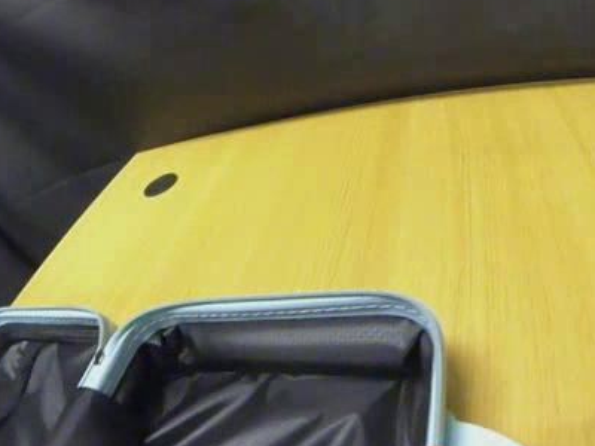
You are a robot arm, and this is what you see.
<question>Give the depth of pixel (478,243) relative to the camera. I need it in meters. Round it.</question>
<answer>0.40 m.</answer>
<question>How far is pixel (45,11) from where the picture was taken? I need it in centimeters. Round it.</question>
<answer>Depth: 57 cm.</answer>
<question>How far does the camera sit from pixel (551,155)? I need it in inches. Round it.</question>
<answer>It's 18 in away.</answer>
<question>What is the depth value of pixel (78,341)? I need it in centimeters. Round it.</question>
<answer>It's about 39 cm away.</answer>
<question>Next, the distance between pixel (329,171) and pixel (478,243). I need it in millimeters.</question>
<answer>About 222 mm, straight-line.</answer>
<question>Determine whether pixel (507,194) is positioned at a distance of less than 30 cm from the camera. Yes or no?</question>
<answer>no</answer>
